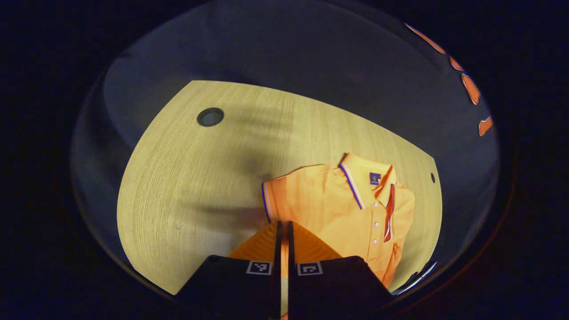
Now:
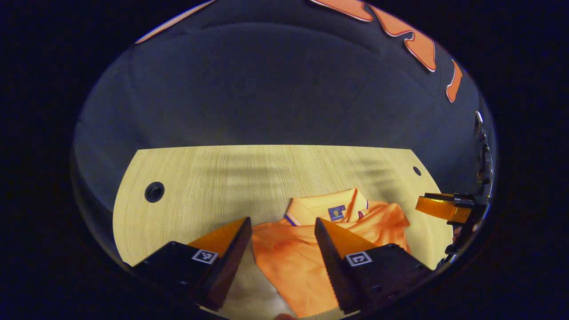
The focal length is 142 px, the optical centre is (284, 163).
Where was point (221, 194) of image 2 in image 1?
[286, 131]
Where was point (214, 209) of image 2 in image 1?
[277, 141]
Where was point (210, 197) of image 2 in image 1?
[276, 131]
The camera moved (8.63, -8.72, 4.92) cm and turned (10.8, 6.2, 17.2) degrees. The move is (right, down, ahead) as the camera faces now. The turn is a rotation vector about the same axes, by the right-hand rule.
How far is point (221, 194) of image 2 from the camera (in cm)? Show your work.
Same point in image 1: (286, 131)
Lens distortion: too large to triangulate
Estimated depth ≈ 26.6 cm
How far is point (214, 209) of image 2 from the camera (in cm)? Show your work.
Same point in image 1: (277, 141)
Lens distortion: too large to triangulate
Estimated depth ≈ 24.2 cm
